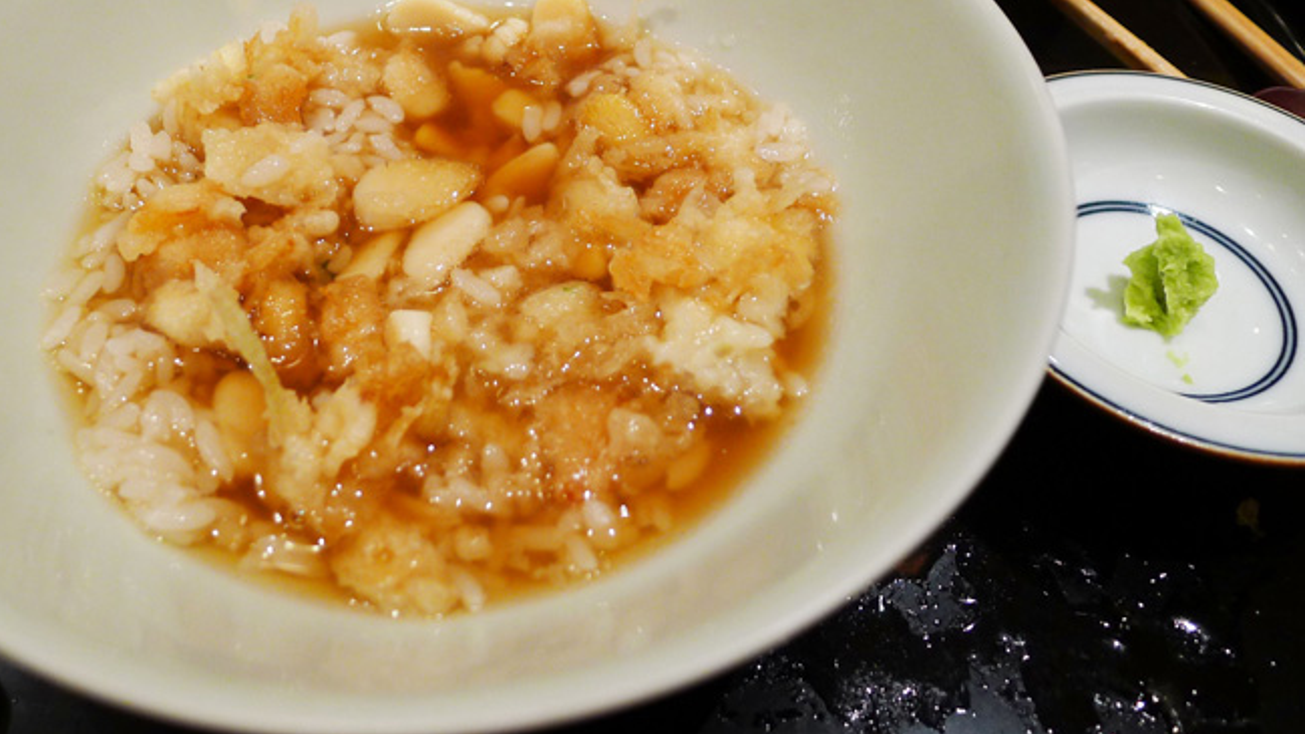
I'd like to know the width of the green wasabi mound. 1.7 cm.
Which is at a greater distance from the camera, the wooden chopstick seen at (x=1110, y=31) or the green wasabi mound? The wooden chopstick.
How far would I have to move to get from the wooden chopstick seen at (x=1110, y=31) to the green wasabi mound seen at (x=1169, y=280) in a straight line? 6.7 cm.
